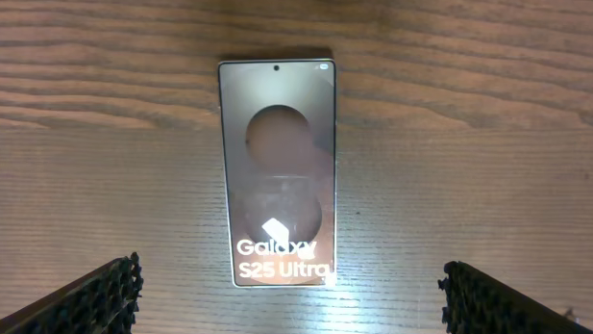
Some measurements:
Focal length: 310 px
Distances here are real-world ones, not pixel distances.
From the point at (136, 154) to the point at (408, 84) it is 7.7 in.
From the viewpoint of this photo, the point at (518, 286) is 9.8 in away.
The point at (531, 293) lies at a distance from the point at (518, 286) of about 0.5 in.
The point at (420, 262) appears at a camera distance of 9.5 in.
